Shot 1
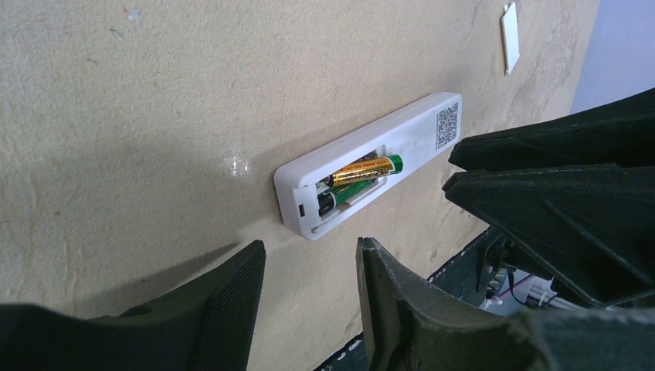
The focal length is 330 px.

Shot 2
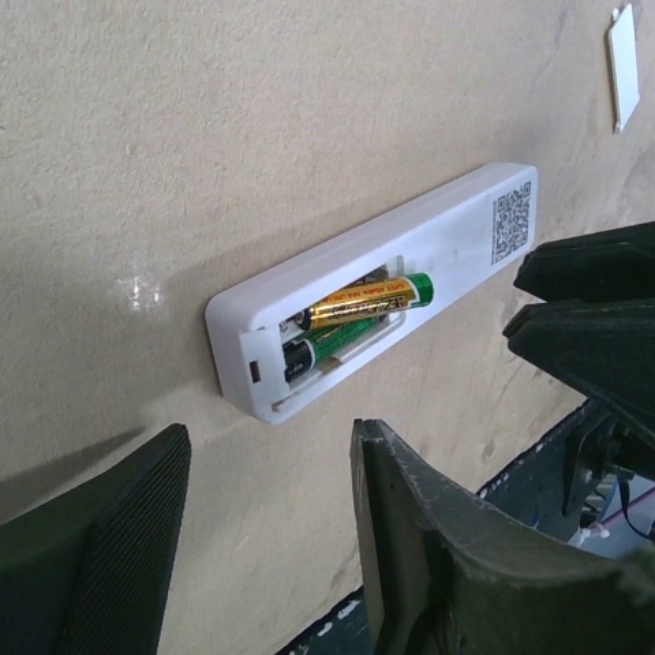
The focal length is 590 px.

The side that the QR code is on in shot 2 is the right.
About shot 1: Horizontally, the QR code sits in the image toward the right.
